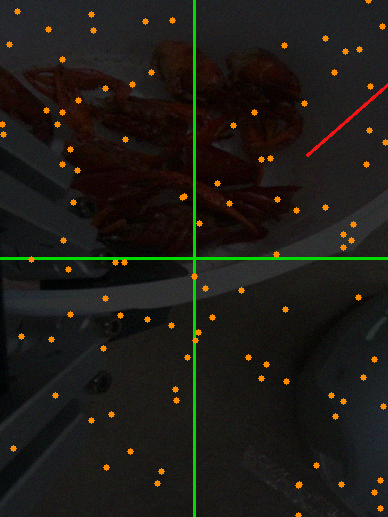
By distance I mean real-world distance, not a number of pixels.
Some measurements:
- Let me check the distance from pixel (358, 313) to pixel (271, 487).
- About 16.4 inches.
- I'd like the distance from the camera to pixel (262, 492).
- About 23.0 inches.
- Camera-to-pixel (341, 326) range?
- About 23.6 inches.
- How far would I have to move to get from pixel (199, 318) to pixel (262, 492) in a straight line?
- About 15.5 inches.
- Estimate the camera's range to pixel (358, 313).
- About 23.3 inches.
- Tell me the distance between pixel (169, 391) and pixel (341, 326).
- About 13.4 inches.
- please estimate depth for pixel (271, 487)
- About 23.2 inches.
